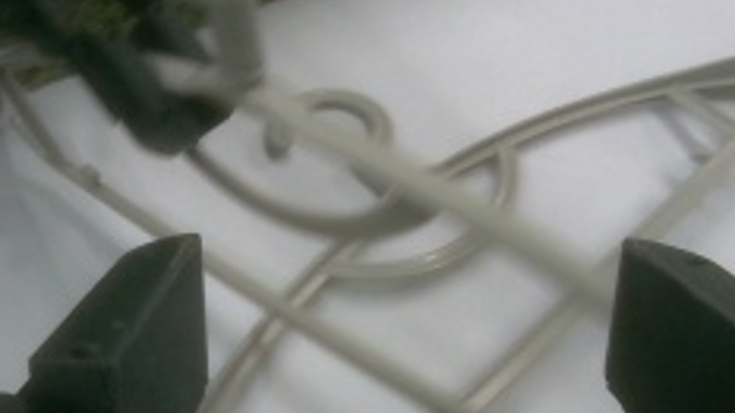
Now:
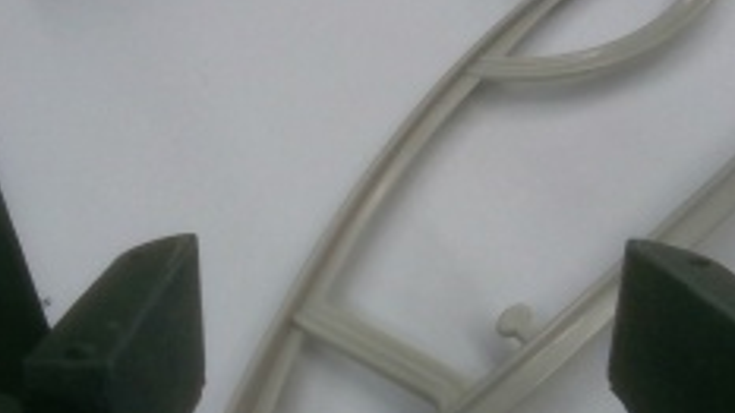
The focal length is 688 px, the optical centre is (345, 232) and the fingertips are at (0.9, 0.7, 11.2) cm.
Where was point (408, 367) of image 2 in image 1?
out of view
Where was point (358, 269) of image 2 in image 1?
out of view
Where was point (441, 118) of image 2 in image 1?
[297, 306]
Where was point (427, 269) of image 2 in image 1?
out of view
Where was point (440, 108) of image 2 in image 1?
[296, 298]
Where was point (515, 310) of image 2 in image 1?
out of view
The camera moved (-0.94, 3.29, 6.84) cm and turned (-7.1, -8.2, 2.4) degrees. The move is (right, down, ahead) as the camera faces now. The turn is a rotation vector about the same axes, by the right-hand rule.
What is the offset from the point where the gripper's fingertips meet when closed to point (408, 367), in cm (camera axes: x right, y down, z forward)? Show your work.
Same point in image 1: out of view, so can't triangulate
Depth ~ 18.7 cm
Right of the camera = (x - centre x) * depth / focal length = (408 - 345) * 18.7 / 688 = 1.7 cm
Down from the camera = (y - centre y) * depth / focal length = (367 - 232) * 18.7 / 688 = 3.7 cm
From the fingertips = (right, down, depth) - fingertips = (1.7, 3.7, 18.7) - (0.9, 0.7, 11.2) = (0.8, 3.0, 7.5) cm
If I closed now, would that point be between the fingertips? no
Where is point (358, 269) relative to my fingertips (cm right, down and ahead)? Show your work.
Same point in image 1: out of view, so can't triangulate
Depth ~ 21.1 cm
Right of the camera = (x - centre x) * depth / focal length = (358 - 345) * 21.1 / 688 = 0.4 cm
Down from the camera = (y - centre y) * depth / focal length = (269 - 232) * 21.1 / 688 = 1.1 cm
From the fingertips = (right, down, depth) - fingertips = (0.4, 1.1, 21.1) - (0.9, 0.7, 11.2) = (-0.5, 0.4, 9.9) cm
If I closed now, would that point be between the fingertips? no
